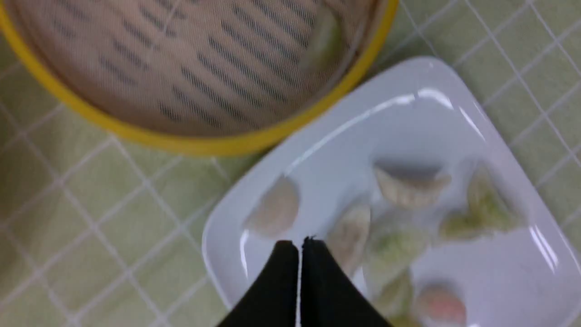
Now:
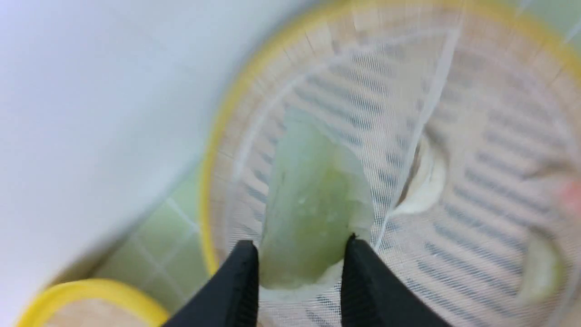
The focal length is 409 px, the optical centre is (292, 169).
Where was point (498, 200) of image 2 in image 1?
out of view
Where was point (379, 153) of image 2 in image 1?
out of view
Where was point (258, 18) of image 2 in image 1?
out of view
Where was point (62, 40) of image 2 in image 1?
out of view
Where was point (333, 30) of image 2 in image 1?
out of view
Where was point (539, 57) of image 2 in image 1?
out of view
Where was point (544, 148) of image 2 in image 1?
out of view
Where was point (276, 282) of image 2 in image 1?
moved
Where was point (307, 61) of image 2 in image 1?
out of view
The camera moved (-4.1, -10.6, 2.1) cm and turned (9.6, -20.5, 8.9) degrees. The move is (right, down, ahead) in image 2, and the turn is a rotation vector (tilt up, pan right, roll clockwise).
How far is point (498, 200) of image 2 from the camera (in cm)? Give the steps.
Match in image 1: out of view, so can't triangulate
Estimated depth ≈ 27.5 cm
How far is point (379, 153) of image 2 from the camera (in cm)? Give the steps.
Match in image 1: out of view, so can't triangulate
Estimated depth ≈ 29.7 cm
